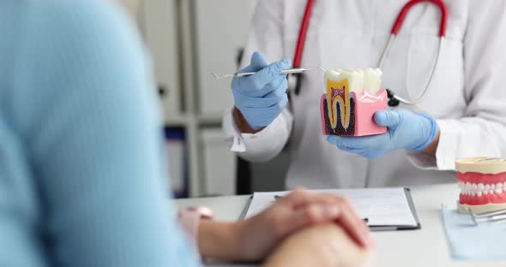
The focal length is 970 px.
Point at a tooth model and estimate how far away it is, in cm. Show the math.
Location: (352, 102)
Opposite edges: (341, 134), (365, 68)
Size in the image = √((365 - 341)² + (134 - 68)²) = 70 px
Real size ≈ 10.7 cm
Depth = focal length · real size / size in the image = 970 · 10.7 / 70 = 148.3 cm
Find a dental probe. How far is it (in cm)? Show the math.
Location: (281, 72)
Opposite edges: (213, 75), (324, 68)
Size in the image = √((324 - 213)² + (75 - 68)²) = 111 px
Real size ≈ 17.7 cm
Depth = focal length · real size / size in the image = 970 · 17.7 / 111 = 154.7 cm
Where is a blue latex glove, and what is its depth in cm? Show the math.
Location: (394, 135)
Opposite edges: (329, 142), (436, 124)
Size in the image = √((436 - 329)² + (142 - 124)²) = 109 px
Real size ≈ 17.2 cm
Depth = focal length · real size / size in the image = 970 · 17.2 / 109 = 153.1 cm
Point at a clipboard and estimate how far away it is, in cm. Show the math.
Location: (370, 227)
Opposite edges: (242, 211), (418, 220)
Size in the image = √((418 - 242)² + (220 - 211)²) = 176 px
Real size ≈ 23.5 cm
Depth = focal length · real size / size in the image = 970 · 23.5 / 176 = 129.5 cm
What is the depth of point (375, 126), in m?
1.523
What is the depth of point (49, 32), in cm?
87.8
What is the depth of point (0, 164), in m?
0.880
